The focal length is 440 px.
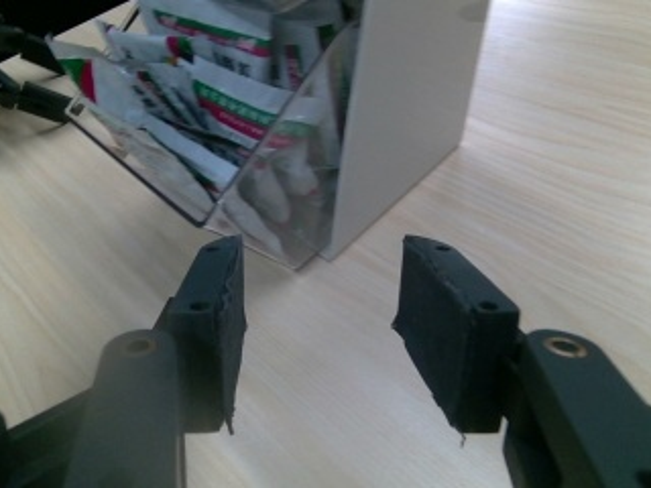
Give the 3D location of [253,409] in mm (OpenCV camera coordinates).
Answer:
(-32, 73, 192)

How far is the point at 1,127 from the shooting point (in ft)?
1.175

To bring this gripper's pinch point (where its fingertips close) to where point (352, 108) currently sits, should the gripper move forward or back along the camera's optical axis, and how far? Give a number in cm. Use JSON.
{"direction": "forward", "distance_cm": 7.3}

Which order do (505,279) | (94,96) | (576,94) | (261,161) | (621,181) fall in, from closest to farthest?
1. (261,161)
2. (94,96)
3. (505,279)
4. (621,181)
5. (576,94)

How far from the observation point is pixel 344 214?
0.227 meters

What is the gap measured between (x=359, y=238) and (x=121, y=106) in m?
0.140

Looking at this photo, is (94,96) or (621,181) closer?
(94,96)

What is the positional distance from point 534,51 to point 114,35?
31.3 centimetres

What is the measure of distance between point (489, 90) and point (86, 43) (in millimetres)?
407

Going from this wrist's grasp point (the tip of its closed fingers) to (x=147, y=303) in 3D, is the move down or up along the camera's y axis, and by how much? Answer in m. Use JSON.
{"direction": "down", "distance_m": 0.026}

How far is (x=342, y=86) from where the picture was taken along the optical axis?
0.179 metres

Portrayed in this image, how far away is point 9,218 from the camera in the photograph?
282 mm

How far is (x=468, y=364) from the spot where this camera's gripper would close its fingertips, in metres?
0.046

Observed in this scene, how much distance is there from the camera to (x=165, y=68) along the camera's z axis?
0.189m

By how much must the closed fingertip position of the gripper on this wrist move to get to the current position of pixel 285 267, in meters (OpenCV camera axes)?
(-0.020, 0.006, 0.128)

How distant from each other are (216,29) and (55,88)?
1.056 ft

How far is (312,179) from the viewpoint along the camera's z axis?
0.206 meters

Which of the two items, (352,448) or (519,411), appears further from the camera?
(352,448)

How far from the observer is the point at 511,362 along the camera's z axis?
0.076 metres

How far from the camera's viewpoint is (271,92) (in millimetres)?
172

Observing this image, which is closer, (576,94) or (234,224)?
(234,224)

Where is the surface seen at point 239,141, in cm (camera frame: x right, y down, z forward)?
(-3.7, -4.4, 18.7)

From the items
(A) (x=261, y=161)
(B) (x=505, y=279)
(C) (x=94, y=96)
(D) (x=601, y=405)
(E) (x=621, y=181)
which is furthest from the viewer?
(E) (x=621, y=181)

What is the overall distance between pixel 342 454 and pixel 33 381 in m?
0.154

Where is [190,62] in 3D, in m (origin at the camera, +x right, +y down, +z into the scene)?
(-0.057, -0.076, 0.180)

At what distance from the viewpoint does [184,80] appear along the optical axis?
0.610ft

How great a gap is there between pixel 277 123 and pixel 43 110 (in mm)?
272
